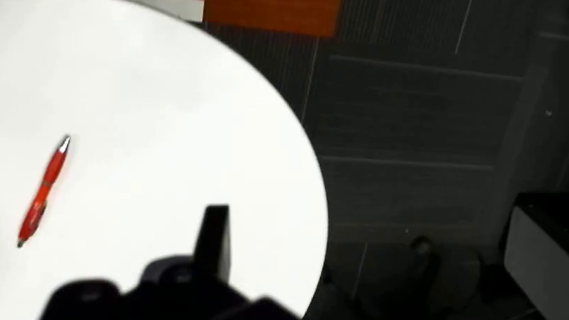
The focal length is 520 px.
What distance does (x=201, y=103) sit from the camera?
1.787 ft

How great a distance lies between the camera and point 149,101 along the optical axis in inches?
20.76

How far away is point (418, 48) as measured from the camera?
1.71 meters

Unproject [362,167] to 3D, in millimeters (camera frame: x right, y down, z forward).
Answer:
(275, 26, 1834)

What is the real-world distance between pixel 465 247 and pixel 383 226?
0.41 m

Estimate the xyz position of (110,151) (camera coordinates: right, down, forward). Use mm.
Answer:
(-182, -8, 535)

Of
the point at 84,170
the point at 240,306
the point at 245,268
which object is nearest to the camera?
the point at 240,306

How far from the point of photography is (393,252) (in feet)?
6.69

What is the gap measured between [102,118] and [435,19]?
140.4 cm

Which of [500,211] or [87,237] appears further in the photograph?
[500,211]

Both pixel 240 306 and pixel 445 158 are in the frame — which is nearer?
pixel 240 306

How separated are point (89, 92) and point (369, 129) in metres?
1.36

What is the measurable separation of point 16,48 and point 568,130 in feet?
6.76

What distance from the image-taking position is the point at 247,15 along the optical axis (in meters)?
1.43

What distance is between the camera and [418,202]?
77.62 inches

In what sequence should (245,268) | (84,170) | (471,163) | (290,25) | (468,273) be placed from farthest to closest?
(468,273), (471,163), (290,25), (245,268), (84,170)

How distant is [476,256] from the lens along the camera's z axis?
2.17 m

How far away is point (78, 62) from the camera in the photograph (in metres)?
0.49

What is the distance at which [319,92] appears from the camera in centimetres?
166.6

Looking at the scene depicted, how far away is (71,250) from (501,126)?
68.18 inches

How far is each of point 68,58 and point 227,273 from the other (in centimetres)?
41.5

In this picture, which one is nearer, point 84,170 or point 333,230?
point 84,170

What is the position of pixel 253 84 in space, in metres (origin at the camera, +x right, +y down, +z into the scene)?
(-0.034, -0.082, 0.557)
